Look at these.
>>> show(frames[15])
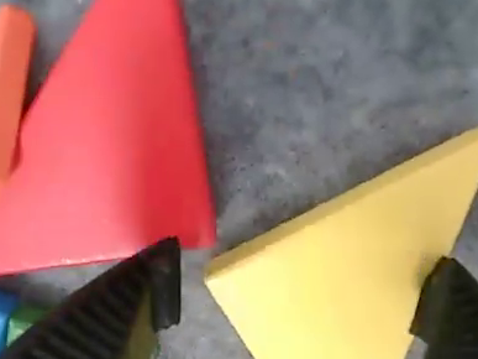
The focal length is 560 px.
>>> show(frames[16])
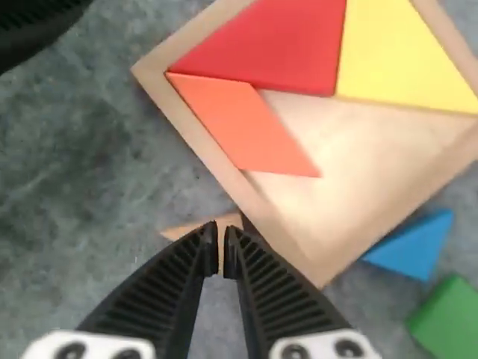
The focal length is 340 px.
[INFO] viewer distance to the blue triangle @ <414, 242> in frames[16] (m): 0.149
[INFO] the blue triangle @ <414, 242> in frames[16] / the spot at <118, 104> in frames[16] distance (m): 0.140
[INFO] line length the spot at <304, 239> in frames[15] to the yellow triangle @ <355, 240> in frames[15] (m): 0.010
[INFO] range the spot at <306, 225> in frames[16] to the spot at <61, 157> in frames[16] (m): 0.107
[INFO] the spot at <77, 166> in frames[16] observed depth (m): 0.140
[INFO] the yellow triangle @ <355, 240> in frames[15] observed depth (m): 0.113
